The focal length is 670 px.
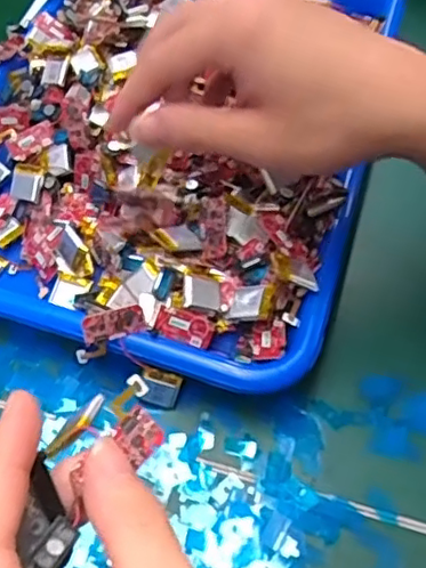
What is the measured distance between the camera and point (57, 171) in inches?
15.16

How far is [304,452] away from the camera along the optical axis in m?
0.325

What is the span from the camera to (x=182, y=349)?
1.043 ft

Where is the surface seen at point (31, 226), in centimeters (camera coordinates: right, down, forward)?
(-10.5, -3.3, 37.4)

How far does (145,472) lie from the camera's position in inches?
12.43

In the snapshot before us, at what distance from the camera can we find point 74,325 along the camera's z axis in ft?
1.056

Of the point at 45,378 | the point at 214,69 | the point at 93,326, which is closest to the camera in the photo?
the point at 214,69

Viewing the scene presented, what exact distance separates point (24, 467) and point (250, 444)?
0.544 feet

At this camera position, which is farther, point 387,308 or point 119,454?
point 387,308

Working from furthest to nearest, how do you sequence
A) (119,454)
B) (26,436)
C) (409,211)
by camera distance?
(409,211) → (119,454) → (26,436)

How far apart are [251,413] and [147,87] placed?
0.161 meters

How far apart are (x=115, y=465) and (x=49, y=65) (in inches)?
11.59

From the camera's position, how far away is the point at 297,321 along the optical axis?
330 millimetres

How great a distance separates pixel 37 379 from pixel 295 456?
132 mm

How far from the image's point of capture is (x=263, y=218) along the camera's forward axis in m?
0.348

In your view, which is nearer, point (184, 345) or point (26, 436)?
point (26, 436)

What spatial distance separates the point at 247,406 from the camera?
333 mm

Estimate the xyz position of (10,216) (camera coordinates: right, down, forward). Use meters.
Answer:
(-0.119, -0.040, 0.378)

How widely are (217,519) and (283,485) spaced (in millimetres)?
34

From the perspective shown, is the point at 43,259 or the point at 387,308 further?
the point at 387,308

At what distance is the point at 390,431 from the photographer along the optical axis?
1.085 ft

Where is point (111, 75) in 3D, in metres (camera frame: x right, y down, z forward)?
(-0.062, -0.128, 0.397)
